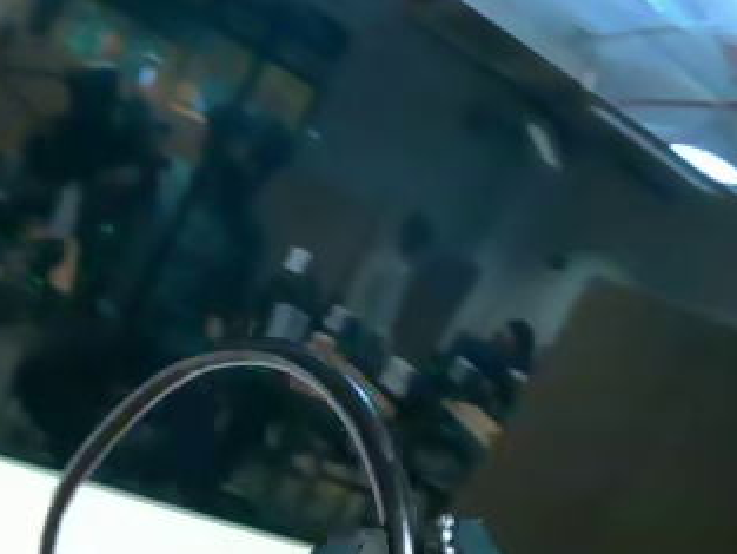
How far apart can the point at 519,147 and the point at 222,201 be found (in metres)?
0.761

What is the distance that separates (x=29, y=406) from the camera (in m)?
1.716

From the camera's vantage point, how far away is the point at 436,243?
78.52 inches

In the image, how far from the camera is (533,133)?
6.455 feet

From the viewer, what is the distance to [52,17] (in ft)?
5.513

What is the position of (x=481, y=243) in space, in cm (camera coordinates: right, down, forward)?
(29.9, -8.6, 200.5)

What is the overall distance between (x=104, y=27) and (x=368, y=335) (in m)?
0.945

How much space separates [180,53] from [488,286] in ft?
3.087

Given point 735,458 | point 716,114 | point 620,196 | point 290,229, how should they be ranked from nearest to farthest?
point 735,458 < point 290,229 < point 620,196 < point 716,114

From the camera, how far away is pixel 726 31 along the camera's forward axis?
287.4 cm

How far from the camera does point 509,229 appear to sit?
6.595 feet

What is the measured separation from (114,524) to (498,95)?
161.7 centimetres

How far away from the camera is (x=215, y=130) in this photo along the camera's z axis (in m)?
1.829

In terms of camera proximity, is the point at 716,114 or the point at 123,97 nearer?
the point at 123,97

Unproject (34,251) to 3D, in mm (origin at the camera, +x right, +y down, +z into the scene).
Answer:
(-735, -57, 1722)

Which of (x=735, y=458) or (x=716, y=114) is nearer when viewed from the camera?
(x=735, y=458)

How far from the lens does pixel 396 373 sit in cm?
199.4

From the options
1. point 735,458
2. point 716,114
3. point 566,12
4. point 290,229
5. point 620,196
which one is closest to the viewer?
point 735,458

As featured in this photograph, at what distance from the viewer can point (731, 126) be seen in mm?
3058

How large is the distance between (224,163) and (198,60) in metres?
0.242

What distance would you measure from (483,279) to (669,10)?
5.279 ft

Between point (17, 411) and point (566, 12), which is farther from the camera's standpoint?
point (566, 12)

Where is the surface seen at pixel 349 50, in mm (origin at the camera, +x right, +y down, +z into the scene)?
(-44, -554, 1892)
